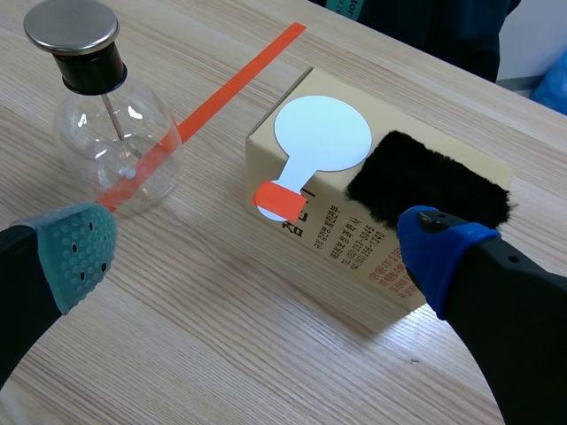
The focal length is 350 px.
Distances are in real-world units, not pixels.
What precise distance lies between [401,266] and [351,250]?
4.1cm

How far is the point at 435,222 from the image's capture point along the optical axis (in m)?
0.096

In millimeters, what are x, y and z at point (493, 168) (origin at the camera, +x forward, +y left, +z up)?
(245, -146, 30)

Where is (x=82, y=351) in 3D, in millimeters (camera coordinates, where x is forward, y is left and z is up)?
(254, 153, -105)

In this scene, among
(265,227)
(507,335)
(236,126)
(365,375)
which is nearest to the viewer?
(507,335)

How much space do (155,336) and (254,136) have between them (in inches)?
6.66

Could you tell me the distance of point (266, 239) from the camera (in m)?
0.314

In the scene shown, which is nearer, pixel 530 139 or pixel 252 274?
pixel 252 274

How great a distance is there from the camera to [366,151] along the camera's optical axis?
0.241 meters

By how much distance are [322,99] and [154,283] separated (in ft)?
0.655

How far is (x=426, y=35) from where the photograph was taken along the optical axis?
0.527 m

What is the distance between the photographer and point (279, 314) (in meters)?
0.282

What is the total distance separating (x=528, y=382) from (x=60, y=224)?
10.8 cm

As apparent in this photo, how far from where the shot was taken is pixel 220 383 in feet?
0.831

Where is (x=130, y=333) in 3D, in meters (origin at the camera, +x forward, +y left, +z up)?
(0.264, 0.122, -0.095)

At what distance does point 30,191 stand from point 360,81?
0.375 m

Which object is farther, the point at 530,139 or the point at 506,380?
the point at 530,139

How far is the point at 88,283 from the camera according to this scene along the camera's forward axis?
0.096 meters

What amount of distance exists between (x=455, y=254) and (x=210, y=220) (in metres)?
0.257

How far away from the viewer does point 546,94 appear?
1.500m

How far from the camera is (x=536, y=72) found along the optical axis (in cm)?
151.7

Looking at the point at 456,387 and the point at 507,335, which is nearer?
the point at 507,335

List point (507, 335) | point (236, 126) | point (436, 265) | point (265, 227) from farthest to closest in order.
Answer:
point (236, 126) → point (265, 227) → point (436, 265) → point (507, 335)
